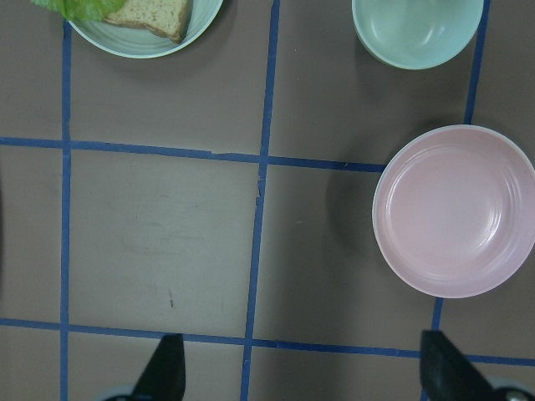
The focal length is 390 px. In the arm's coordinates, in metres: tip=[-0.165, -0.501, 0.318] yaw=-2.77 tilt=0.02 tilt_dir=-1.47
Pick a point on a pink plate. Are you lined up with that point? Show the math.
Pink plate: pixel (454, 212)
Spot straight below the gripper: (280, 222)
Error right in the picture ≈ 0.217 m
Error up in the picture ≈ 0.008 m
Picture right, in the arm's axes = (cos(yaw), sin(yaw)) = (cos(-2.77), sin(-2.77)) = (-0.932, -0.363)
Picture up, in the arm's axes = (-sin(yaw), cos(yaw)) = (0.363, -0.932)
Move = error right × picture right + error up × picture up = 0.217 × (-0.932, -0.363) + 0.008 × (0.363, -0.932) = (-0.199, -0.086) m
Goal = tip + move = (-0.165, -0.501) + (-0.199, -0.086) = (-0.364, -0.587) m
Distance to move = √((-0.199)² + (-0.086)²) = 0.217 m
Lined up (within 0.02 m)? 0.217 ≥ 0.02, so no
